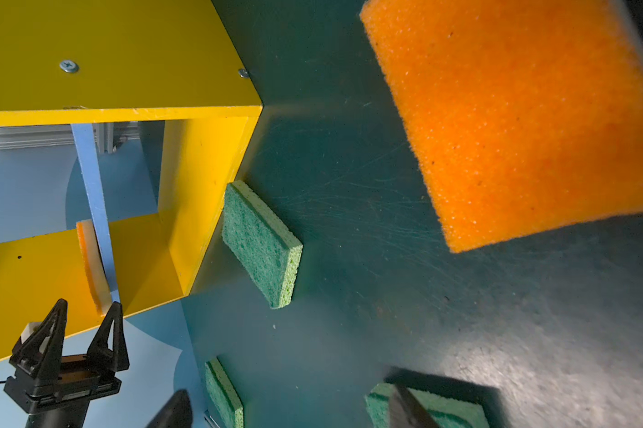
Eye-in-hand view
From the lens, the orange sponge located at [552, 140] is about 9.8 cm away.
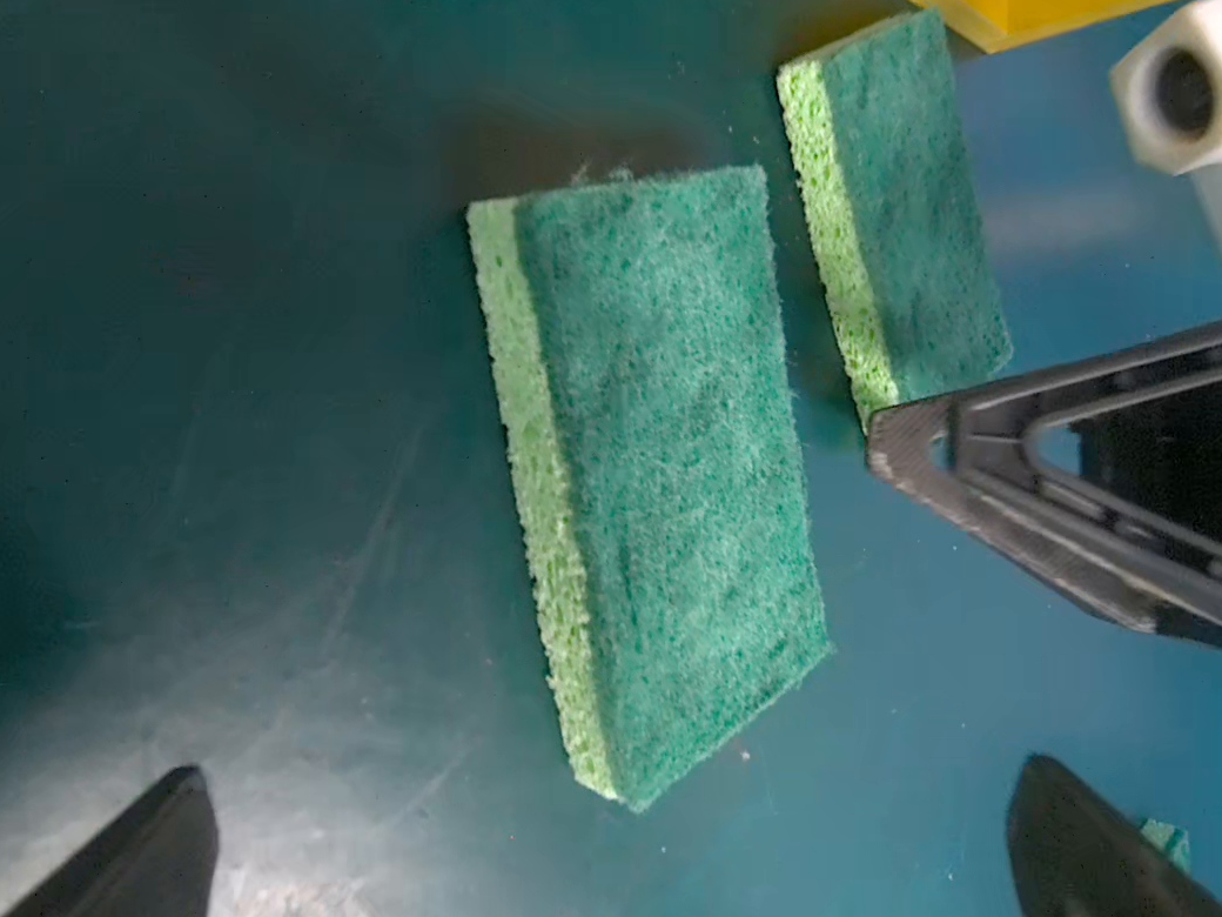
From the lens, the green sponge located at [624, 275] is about 15.5 cm away.
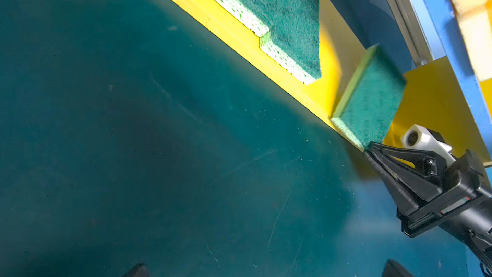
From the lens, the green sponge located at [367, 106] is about 29.0 cm away.
